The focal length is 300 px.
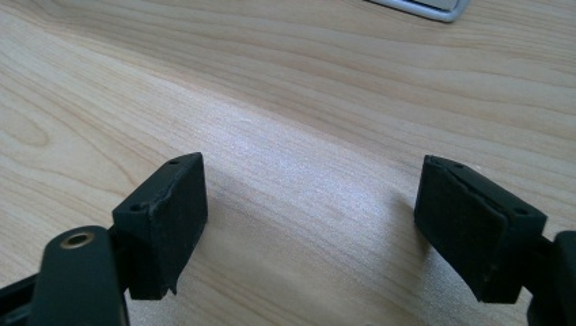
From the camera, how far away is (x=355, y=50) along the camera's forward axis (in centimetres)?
14.2

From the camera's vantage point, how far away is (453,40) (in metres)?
0.146

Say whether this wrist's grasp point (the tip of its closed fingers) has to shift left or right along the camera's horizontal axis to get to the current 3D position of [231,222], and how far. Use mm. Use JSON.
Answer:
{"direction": "left", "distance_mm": 28}

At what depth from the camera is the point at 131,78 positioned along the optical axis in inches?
5.26

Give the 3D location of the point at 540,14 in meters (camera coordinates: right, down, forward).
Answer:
(0.134, -0.079, 0.156)

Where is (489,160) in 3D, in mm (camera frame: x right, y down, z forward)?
(79, -1, 115)

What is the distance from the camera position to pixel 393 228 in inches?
4.04

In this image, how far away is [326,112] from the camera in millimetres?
125

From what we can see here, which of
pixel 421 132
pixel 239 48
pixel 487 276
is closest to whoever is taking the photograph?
pixel 487 276

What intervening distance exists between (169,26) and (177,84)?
0.040 meters

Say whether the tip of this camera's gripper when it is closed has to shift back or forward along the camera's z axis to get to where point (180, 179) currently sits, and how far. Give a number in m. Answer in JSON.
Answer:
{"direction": "back", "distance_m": 0.038}

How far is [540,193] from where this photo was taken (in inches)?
4.29

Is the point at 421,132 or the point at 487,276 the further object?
the point at 421,132

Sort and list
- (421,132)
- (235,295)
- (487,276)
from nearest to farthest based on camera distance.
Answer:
(487,276) → (235,295) → (421,132)

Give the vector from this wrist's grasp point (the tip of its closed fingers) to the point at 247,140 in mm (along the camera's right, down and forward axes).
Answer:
(-25, -15, 6)

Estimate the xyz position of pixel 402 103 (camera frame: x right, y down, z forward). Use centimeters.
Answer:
(5.0, -2.5, 12.8)

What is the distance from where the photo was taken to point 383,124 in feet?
0.403

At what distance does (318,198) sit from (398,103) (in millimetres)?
57

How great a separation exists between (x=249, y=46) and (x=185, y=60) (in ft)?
0.101

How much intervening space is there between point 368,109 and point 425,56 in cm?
4.5

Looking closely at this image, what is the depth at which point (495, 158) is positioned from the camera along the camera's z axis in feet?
0.380

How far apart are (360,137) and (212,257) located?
7.2cm

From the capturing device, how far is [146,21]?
15.2 cm

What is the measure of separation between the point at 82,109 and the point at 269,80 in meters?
0.082

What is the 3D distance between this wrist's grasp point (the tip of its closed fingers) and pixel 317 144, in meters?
0.015

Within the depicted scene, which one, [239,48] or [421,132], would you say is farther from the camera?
[239,48]

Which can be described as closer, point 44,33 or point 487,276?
point 487,276
